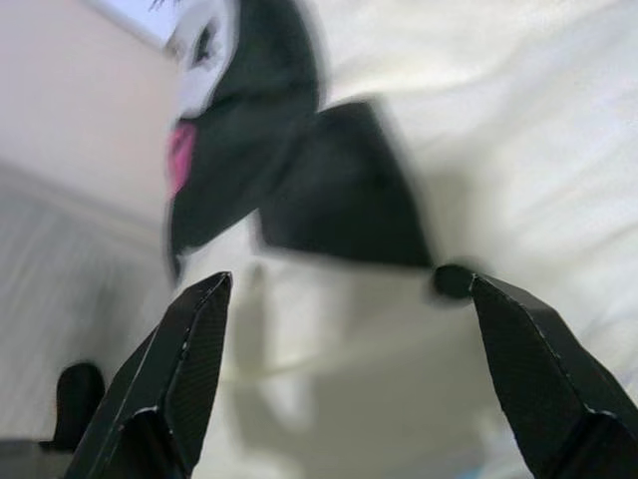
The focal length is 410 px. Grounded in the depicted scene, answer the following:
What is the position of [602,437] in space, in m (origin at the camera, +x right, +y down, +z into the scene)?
(0.047, 0.034, 0.067)

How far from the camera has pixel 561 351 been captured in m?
0.075

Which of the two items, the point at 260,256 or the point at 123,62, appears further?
the point at 123,62

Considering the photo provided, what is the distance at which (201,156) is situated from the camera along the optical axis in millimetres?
148

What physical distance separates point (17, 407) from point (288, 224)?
2.419ft

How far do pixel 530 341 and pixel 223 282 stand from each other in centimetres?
7.3

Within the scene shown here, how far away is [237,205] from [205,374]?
6.9cm

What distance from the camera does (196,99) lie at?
153mm

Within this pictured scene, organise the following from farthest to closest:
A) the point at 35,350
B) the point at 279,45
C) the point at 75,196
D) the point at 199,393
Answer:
1. the point at 35,350
2. the point at 75,196
3. the point at 279,45
4. the point at 199,393

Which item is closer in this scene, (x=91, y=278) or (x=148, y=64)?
(x=148, y=64)

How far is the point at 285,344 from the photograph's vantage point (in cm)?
14.7

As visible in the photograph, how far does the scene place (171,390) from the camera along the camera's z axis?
7.0 cm

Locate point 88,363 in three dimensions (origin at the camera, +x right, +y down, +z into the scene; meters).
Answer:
(-0.378, 0.214, 0.657)

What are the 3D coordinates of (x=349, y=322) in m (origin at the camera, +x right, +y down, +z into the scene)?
(0.011, 0.032, 0.144)

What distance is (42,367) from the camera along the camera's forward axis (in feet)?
2.135

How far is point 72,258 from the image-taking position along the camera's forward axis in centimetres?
67.3

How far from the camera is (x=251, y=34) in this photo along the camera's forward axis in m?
0.140

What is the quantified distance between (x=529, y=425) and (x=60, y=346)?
75.5cm

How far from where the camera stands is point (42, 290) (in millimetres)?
665

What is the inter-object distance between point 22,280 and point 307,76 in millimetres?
731

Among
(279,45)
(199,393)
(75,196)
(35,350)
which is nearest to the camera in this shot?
(199,393)

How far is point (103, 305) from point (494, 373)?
27.77 inches

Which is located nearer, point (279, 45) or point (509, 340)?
point (509, 340)
